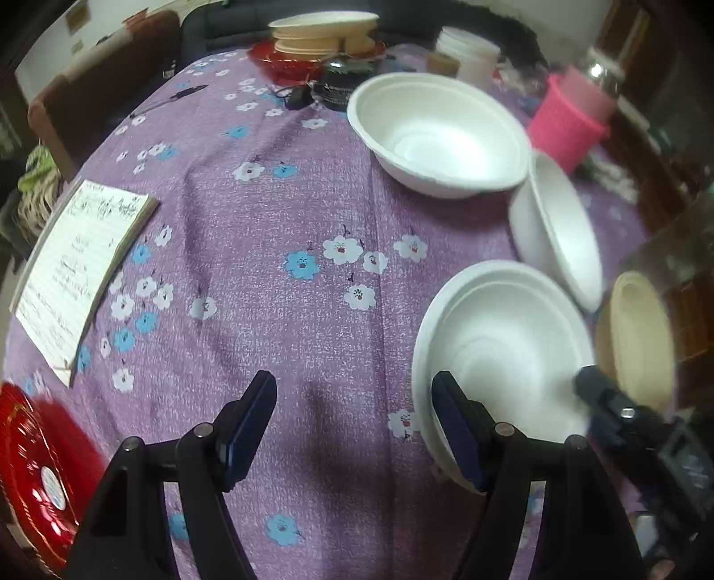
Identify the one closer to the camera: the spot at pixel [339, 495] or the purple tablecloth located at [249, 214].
The spot at pixel [339, 495]
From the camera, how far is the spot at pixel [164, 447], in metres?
Around 0.06 metres
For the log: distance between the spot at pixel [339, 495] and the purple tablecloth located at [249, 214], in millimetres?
Around 199 millimetres
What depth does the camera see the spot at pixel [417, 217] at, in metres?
Around 0.20 metres
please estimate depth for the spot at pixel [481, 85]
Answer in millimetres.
Around 248 millimetres
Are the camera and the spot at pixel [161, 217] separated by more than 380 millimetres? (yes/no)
No
